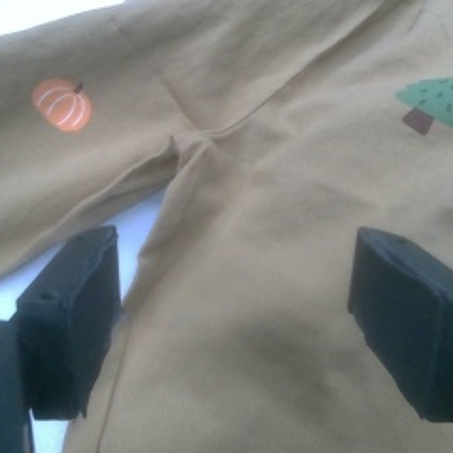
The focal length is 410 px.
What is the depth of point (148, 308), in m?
0.163
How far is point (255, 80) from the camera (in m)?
0.197
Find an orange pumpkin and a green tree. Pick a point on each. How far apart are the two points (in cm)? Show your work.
Orange pumpkin: pixel (61, 104), depth ≈ 19.1 cm
Green tree: pixel (438, 102), depth ≈ 17.5 cm
Gap in the image plane ≈ 16.7 cm
Depth gap = 19.1 - 17.5 = 1.6 cm
Straight-line distance = sqrt(gap in the image plane^2 + depth gap^2) = sqrt(16.7^2 + 1.6^2) = 16.8 cm
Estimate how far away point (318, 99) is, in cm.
18.8
